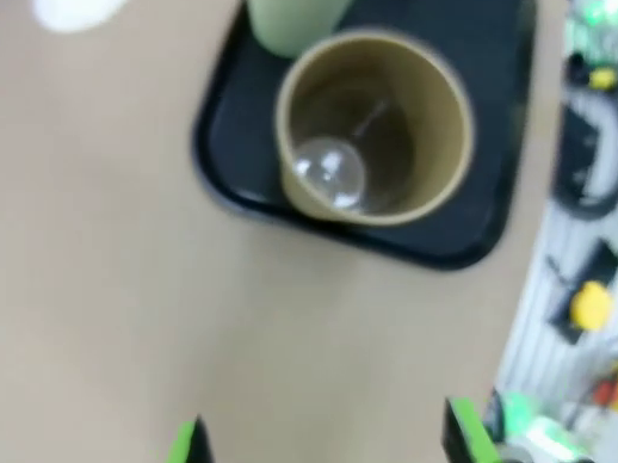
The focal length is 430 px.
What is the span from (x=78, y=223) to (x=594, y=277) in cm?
62.7

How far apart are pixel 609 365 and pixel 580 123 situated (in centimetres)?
36.2

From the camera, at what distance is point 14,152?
0.302 meters

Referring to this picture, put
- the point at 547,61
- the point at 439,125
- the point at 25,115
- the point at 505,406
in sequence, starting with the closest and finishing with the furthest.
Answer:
the point at 439,125
the point at 25,115
the point at 547,61
the point at 505,406

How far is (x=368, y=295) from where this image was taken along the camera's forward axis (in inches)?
13.37

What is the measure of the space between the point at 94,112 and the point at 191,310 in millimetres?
177

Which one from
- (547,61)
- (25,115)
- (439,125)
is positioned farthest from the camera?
(547,61)

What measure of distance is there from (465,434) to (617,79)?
0.623 metres

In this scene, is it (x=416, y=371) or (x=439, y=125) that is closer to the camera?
(x=439, y=125)

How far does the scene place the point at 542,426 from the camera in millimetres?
468

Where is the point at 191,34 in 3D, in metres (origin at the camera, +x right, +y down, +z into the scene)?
(-0.093, -0.161, 0.320)

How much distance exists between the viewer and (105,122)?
1.025 feet

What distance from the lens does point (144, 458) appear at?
319mm

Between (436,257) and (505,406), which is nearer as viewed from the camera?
(436,257)

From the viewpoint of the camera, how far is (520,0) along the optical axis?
1.166ft

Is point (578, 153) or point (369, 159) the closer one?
point (369, 159)

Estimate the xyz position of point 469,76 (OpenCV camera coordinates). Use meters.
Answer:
(0.141, -0.136, 0.348)

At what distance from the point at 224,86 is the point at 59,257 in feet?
0.621

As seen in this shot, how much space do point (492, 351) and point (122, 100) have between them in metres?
0.376

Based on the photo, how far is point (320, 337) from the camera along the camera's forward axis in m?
0.335

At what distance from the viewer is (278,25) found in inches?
10.97

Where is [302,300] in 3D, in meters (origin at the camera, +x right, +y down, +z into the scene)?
(-0.005, 0.053, 0.333)

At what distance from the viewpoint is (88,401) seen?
12.30 inches
